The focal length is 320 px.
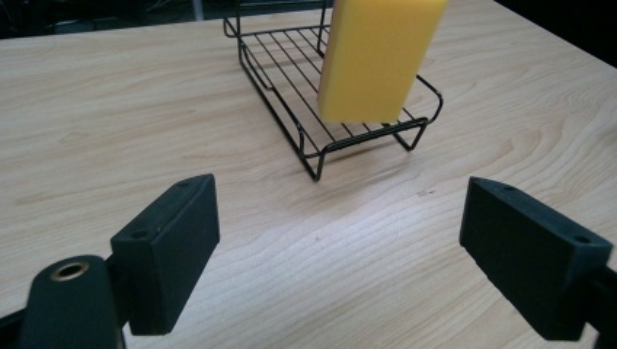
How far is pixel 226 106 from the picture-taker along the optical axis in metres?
0.319

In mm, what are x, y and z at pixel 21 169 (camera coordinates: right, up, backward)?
(-222, 4, -242)

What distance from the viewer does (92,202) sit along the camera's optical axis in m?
0.233

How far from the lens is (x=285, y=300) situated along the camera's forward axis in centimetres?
20.8

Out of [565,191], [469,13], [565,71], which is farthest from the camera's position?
[469,13]

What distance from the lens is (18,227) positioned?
0.701ft

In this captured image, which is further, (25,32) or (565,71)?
(25,32)

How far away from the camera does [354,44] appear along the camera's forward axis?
21.8 cm

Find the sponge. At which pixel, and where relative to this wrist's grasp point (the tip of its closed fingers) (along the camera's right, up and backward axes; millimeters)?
(379, 55), offset (41, 93, -114)

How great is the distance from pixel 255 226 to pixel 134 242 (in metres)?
0.178

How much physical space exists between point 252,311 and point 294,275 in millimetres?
36

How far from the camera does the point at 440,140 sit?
0.330 m

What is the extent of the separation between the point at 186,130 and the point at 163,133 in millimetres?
20

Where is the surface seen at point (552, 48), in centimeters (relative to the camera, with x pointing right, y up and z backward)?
(40.0, 20.8, -51.5)

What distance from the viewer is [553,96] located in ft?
1.369

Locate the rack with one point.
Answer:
(320, 151)

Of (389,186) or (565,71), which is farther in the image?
(565,71)

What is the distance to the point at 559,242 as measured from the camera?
0.210 ft

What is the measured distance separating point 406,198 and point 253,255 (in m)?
0.139
